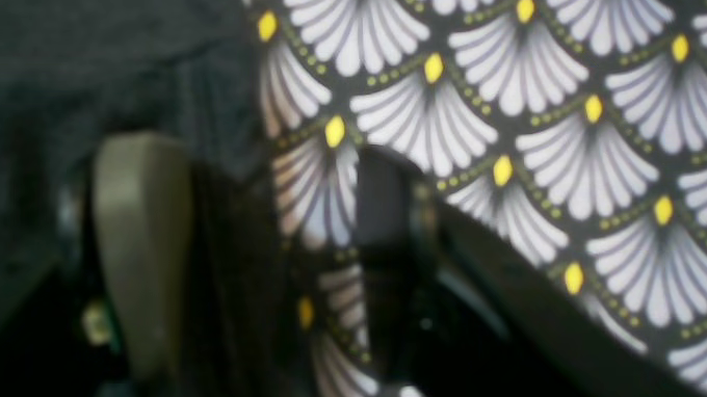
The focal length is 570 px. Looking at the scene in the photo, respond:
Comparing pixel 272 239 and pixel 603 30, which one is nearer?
pixel 272 239

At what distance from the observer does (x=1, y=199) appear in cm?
9.6

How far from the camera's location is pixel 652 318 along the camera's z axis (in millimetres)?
137

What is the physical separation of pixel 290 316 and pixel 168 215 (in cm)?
3.7

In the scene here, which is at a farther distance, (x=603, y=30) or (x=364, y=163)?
(x=603, y=30)

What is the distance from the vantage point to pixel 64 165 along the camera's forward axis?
3.95 inches

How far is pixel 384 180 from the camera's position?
0.098 m

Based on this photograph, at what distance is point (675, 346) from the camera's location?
137mm

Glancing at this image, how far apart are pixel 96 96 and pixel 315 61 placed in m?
0.048

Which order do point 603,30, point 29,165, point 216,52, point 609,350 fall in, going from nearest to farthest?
point 609,350 < point 29,165 < point 216,52 < point 603,30

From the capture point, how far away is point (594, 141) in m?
0.141

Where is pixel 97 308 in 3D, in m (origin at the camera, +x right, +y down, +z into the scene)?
(-0.038, 0.016, 0.078)

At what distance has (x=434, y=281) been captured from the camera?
83 mm

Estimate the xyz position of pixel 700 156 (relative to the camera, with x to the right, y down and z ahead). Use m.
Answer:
(0.079, -0.009, 0.146)

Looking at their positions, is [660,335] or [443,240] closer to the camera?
[443,240]

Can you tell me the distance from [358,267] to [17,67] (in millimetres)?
79

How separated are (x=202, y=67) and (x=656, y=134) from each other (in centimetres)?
10.5

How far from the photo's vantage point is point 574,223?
0.137 metres

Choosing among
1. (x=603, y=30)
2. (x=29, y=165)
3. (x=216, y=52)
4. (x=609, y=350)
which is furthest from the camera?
(x=603, y=30)

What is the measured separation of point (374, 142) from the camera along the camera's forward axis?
12.8 cm

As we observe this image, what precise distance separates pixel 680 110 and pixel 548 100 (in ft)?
0.106

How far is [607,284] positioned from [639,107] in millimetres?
42

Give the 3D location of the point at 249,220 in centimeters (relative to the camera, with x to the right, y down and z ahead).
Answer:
(-2.1, 0.5, 11.2)
